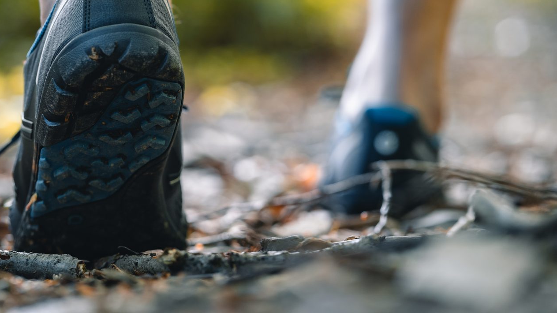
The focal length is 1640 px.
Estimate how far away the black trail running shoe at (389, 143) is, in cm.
112.3
